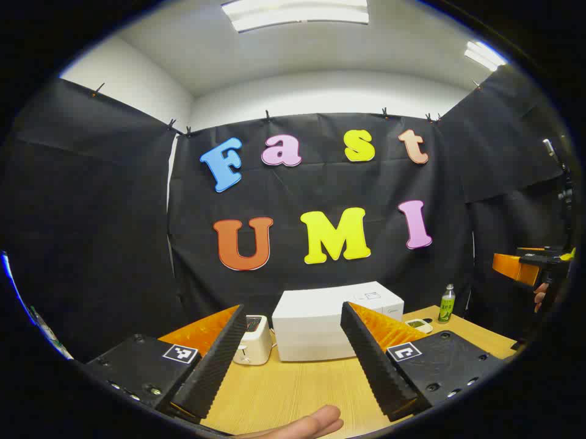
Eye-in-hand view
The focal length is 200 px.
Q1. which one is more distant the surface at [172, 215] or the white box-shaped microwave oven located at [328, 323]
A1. The surface at [172, 215].

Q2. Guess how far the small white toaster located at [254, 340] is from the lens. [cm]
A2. 46.3 cm.

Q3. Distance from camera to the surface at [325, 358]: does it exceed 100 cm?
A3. No.

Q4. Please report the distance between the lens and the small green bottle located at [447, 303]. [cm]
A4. 50.7 cm.

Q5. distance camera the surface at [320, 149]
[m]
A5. 0.989 m.

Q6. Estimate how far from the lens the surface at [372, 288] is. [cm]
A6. 65.2 cm.

